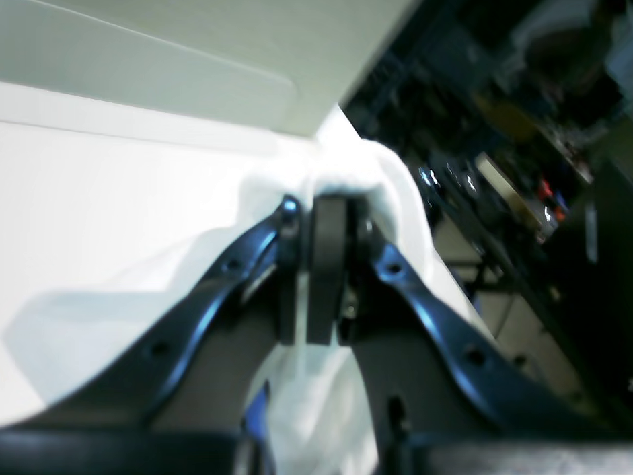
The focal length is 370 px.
Which is the more distant of point 620,277 and point 46,290? Reply in plain English.
Looks like point 620,277.
Which sits in front relative to the camera, point 382,28 or point 26,377? Reply in plain English.
Point 26,377 is the nearer one.
Depth of point 338,67 from the viewer? Answer in centimetres. Reply in plain English.
Depth: 52.7 centimetres.
